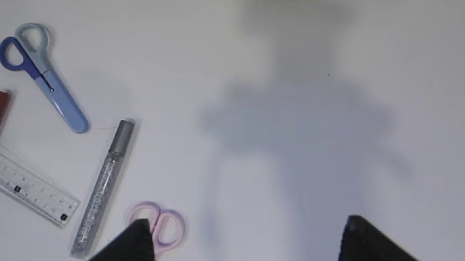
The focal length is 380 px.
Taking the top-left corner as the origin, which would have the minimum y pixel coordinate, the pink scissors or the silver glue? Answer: the silver glue
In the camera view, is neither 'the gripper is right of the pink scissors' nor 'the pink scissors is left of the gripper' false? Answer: yes
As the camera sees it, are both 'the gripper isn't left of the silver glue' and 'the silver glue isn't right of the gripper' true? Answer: yes
